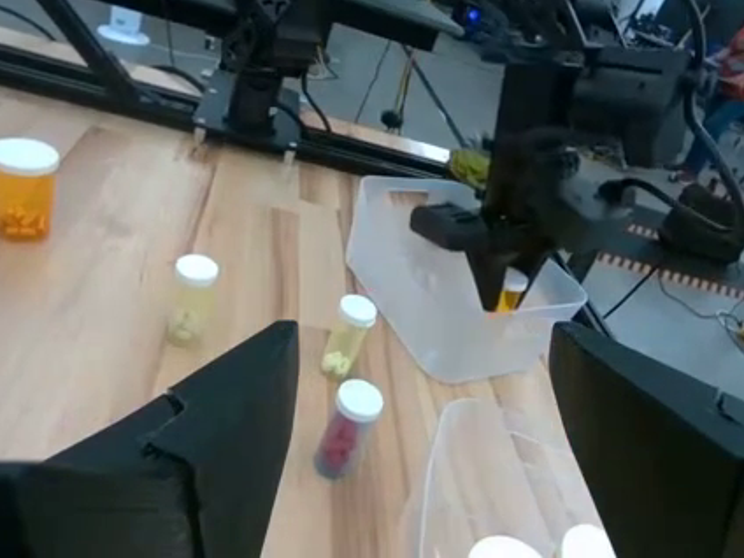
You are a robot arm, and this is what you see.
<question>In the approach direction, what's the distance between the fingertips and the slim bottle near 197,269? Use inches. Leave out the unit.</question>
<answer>9.5</answer>
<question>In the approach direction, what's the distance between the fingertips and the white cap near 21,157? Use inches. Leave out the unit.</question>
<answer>11.6</answer>
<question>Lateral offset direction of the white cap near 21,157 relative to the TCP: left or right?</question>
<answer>left</answer>
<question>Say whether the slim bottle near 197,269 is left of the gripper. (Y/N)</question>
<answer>Y.</answer>
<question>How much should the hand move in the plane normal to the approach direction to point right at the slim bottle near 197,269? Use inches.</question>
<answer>left 5.1 / down 3.5</answer>
